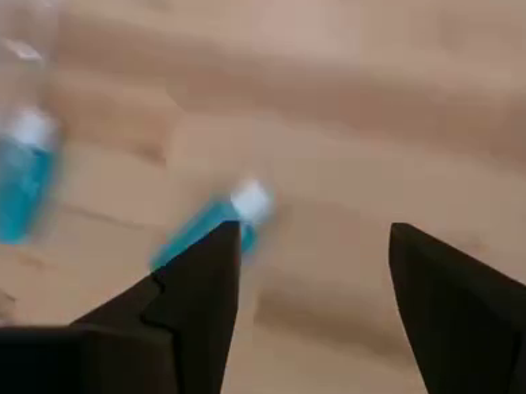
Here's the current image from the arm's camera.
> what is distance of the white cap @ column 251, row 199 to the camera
about 274 millimeters
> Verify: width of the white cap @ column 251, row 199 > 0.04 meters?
no
